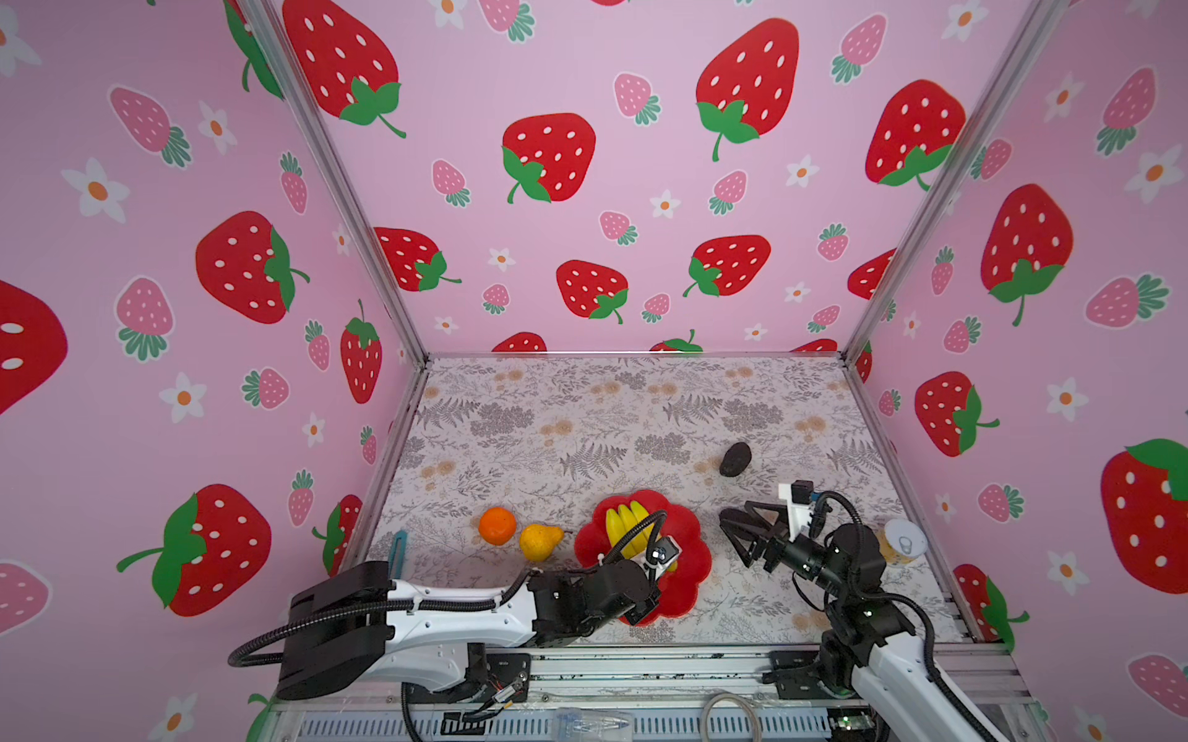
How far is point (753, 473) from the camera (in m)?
1.012
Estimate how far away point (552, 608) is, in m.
0.576
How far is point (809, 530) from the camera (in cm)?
71.0
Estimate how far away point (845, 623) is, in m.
0.621
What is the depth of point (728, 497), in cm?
97.4
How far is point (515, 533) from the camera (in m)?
0.911
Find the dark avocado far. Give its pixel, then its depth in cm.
(736, 458), 99.5 cm
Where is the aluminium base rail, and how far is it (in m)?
(530, 692), 0.743 m
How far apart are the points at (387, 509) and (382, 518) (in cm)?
2.0
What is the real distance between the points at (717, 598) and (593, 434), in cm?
44.6
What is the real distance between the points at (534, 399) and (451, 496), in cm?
31.2
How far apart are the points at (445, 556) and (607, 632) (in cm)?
34.7
